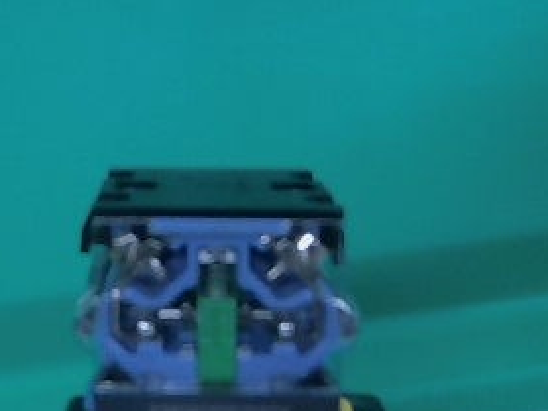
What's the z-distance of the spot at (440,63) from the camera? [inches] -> 10.5 in
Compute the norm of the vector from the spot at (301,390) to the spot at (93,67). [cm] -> 13.5 cm
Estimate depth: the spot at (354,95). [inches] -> 10.3 in
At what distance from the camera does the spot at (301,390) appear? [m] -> 0.131 m
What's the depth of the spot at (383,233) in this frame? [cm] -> 27.0 cm
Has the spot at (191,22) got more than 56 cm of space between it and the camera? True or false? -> false
